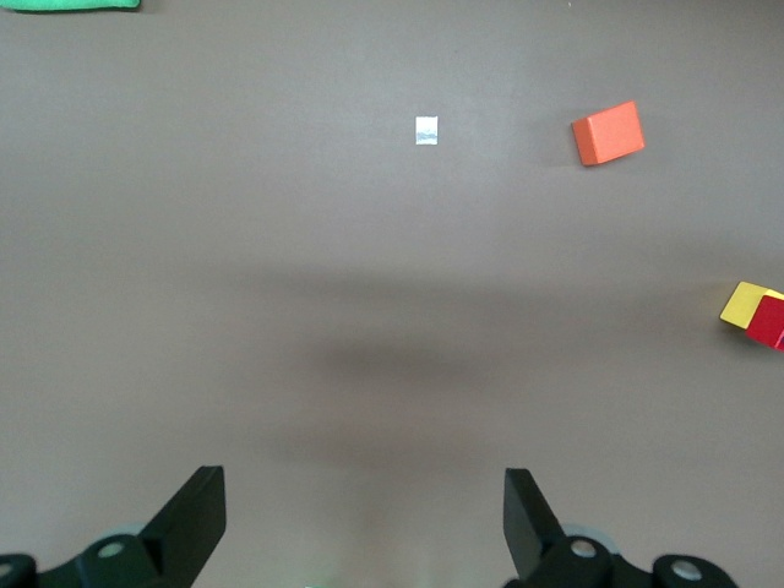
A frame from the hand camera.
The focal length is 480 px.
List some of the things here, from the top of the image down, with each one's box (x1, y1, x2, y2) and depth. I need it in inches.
orange block: [572, 100, 644, 165], 18.8 in
small white sticker: [415, 116, 439, 145], 20.6 in
yellow block: [720, 282, 784, 330], 21.3 in

